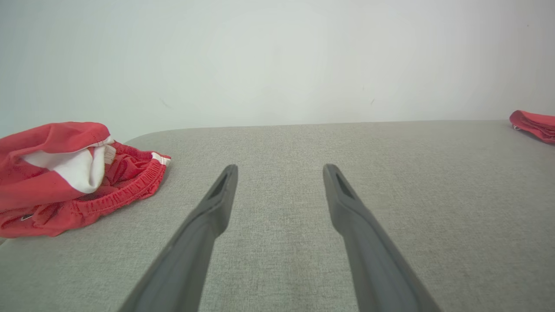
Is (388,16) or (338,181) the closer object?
(338,181)

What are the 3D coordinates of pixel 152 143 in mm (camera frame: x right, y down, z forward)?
(-245, -44, 408)

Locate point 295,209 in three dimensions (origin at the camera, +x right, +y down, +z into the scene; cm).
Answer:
(2.1, 4.9, 23.1)

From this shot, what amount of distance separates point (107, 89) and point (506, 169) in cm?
86.8

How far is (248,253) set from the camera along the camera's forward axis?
0.638 ft

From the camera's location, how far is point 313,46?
1.687 feet

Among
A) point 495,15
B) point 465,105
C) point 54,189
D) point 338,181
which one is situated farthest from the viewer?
point 465,105

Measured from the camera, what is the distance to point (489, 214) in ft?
0.701

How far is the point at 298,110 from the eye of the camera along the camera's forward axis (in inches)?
23.44

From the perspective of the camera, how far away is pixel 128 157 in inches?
11.68

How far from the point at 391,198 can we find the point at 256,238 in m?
0.160

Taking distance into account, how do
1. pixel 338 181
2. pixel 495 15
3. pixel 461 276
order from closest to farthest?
pixel 338 181, pixel 461 276, pixel 495 15

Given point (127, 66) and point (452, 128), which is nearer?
point (452, 128)

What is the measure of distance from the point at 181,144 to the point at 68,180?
7.55 inches

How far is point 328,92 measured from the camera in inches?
22.49

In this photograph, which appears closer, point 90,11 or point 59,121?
point 90,11

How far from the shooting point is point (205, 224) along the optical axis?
76mm

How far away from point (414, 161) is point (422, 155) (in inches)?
1.01

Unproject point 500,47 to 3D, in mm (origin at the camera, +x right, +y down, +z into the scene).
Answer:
(587, -312, 506)

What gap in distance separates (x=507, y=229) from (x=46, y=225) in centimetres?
49.4

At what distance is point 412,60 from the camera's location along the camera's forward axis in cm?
52.8

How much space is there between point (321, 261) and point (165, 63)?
592mm

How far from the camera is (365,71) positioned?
0.544m
